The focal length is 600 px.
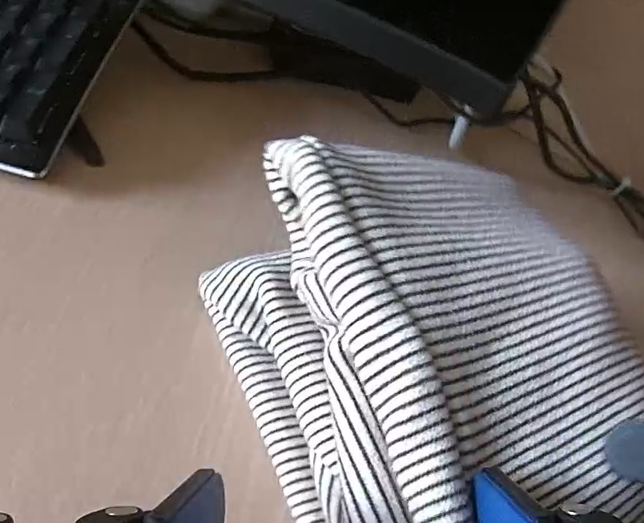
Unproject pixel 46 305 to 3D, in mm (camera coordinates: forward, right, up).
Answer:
(223, -112, -15)

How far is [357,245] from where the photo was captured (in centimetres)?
15.9

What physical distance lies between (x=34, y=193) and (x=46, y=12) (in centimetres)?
9.6

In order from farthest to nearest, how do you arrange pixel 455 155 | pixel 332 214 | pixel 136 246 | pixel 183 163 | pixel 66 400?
1. pixel 455 155
2. pixel 183 163
3. pixel 136 246
4. pixel 66 400
5. pixel 332 214

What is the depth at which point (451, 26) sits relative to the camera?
0.25 meters

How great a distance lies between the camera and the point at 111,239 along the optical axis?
25.9 centimetres

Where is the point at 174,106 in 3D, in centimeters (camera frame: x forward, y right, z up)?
(34.4, -8.9, 9.5)

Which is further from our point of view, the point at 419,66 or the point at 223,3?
the point at 223,3

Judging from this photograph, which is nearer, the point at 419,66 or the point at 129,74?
the point at 419,66

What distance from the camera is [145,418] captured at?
0.21 metres

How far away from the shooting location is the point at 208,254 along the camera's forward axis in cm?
27.3

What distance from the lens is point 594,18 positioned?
15.92 inches

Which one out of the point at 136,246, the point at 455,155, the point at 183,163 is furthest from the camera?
the point at 455,155

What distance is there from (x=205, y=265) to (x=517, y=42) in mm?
174

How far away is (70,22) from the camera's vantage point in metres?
0.27

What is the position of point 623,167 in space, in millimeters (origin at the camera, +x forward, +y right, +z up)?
(478, 266, 90)

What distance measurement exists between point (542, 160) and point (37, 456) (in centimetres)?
43.6

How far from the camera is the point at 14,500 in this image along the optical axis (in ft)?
0.55

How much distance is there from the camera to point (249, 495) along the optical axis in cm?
19.9

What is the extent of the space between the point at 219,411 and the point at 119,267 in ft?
0.26

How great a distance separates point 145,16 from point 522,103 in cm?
27.7

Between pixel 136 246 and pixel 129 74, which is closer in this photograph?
pixel 136 246

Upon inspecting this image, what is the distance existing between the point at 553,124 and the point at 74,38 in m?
0.36
